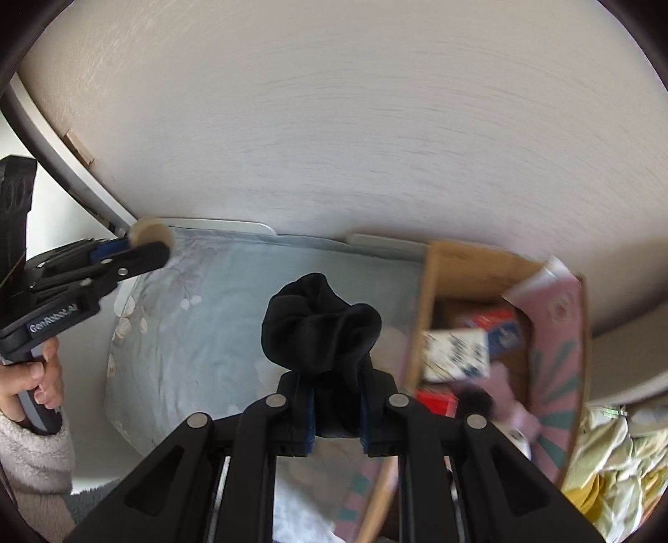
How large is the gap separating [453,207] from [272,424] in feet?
0.917

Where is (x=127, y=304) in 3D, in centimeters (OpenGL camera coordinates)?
(-44.8, -4.4, -41.8)

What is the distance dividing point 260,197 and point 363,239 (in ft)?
0.508

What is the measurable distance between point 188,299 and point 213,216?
14.8 centimetres

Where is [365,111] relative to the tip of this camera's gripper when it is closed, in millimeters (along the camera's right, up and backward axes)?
(27, 191, -59)

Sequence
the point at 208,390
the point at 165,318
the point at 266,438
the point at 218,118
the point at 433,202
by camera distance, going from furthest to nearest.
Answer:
the point at 165,318, the point at 208,390, the point at 433,202, the point at 218,118, the point at 266,438

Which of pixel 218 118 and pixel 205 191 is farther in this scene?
pixel 205 191

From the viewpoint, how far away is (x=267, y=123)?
21.4 centimetres

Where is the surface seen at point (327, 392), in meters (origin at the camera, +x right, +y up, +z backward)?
(-0.003, -0.042, -0.093)

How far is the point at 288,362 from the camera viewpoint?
94 mm

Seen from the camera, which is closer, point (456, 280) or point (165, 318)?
point (456, 280)

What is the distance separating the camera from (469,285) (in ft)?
0.934

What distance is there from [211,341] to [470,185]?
400 mm

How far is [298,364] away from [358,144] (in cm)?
21.5

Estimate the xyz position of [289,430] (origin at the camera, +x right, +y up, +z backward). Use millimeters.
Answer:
(-14, -45, -68)

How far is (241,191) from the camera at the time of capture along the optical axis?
317 mm

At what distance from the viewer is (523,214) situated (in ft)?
0.760

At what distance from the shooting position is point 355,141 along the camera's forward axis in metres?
0.220

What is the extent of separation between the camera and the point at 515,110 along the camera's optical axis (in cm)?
14.3

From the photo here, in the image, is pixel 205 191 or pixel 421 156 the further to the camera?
pixel 205 191

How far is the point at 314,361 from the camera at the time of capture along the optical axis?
0.292 feet

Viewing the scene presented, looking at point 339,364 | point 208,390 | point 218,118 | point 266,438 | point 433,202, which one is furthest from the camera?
point 208,390

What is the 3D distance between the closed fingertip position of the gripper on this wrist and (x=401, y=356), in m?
0.190

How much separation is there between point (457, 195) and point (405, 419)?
252 mm

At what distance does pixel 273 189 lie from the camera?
0.998 ft

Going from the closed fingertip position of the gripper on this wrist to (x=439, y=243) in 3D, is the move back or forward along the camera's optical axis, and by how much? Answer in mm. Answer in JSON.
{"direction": "forward", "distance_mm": 121}

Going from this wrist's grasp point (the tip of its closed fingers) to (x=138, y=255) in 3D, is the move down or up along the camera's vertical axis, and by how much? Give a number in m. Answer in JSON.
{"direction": "up", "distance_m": 0.061}
